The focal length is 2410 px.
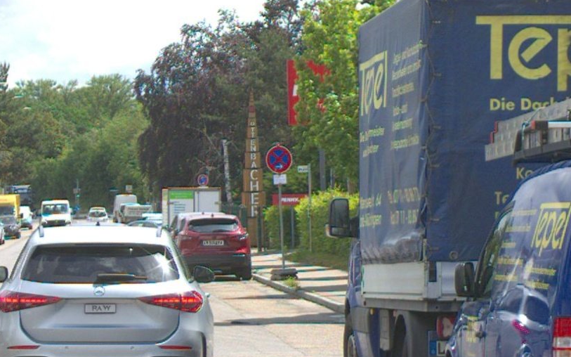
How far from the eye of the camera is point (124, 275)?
1791 cm

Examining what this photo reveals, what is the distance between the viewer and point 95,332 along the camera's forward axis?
17.8 metres

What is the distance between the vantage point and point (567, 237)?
12157 millimetres

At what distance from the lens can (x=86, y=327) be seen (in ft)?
58.7

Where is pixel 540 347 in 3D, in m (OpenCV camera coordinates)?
(1.26, 0.83, 11.98)

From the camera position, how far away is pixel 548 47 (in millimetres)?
16125

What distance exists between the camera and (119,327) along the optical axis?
1789 centimetres

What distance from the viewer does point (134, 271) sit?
60.4 ft

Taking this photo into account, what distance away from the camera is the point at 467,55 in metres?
16.0

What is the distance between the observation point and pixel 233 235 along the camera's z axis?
5731 centimetres
